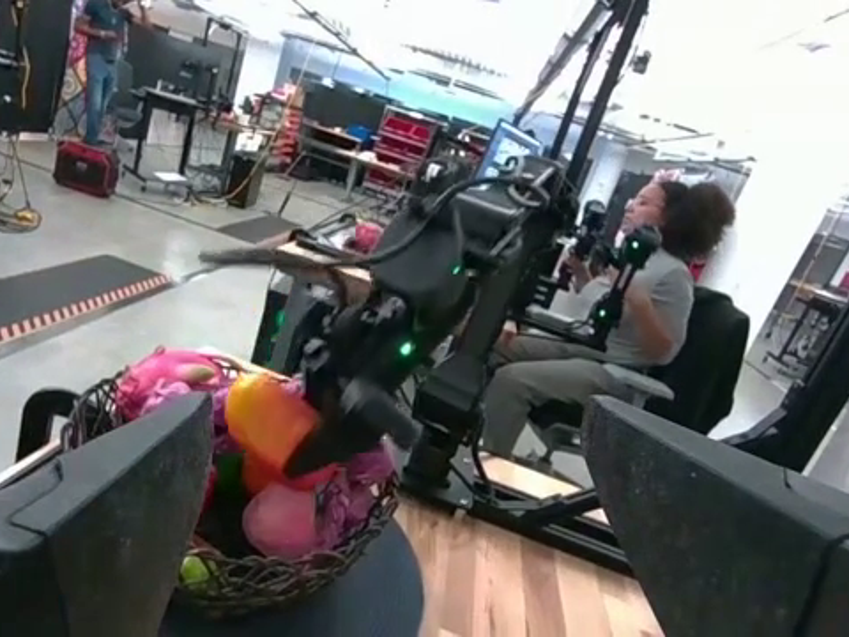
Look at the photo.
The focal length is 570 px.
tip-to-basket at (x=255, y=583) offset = left 93 millimetres, down 291 millimetres, forward 256 millimetres
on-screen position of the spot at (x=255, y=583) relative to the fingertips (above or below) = below
